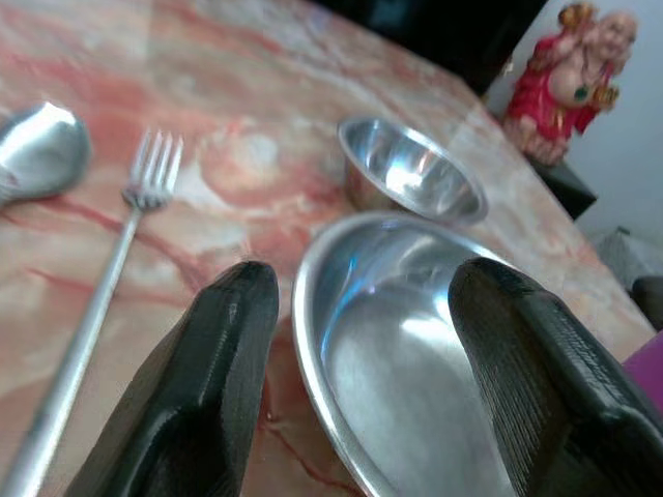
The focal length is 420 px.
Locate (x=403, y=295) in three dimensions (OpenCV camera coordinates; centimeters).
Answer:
(3.7, 2.6, 22.9)

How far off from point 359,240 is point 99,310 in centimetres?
11.7

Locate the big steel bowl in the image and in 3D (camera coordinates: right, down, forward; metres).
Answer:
(414, 374), at (0.039, 0.062, 0.206)

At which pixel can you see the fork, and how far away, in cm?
(98,295), 16.8 cm

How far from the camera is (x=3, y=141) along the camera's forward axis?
0.18 m

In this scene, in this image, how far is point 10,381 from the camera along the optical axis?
0.438ft

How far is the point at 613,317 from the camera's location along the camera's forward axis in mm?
367

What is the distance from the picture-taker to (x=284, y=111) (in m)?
0.38

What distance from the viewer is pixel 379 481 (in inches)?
4.61

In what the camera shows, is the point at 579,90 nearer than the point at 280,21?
No

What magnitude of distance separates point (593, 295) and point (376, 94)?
13.33 inches

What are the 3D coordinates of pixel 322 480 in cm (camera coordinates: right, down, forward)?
(-0.5, 8.5, 15.3)

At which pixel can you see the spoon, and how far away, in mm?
[36,150], 188 mm

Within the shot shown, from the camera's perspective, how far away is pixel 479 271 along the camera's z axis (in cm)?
9.2

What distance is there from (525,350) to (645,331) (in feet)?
1.30

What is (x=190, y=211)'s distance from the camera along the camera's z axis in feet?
0.75

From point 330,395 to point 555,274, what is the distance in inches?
12.39

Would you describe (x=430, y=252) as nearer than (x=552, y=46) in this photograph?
Yes

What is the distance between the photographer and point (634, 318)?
384 mm

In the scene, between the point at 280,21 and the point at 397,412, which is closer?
the point at 397,412
